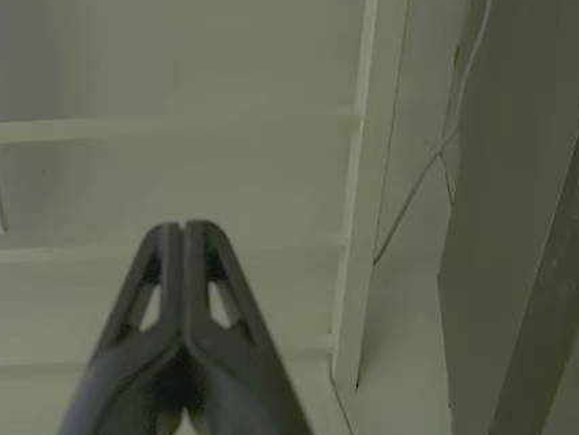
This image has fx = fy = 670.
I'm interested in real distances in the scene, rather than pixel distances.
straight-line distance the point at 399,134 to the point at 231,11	32.3 cm
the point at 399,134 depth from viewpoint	107.1 cm
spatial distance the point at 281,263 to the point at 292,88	27.6 cm
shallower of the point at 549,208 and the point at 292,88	the point at 549,208
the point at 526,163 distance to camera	81.5 cm
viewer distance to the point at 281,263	108.4 cm
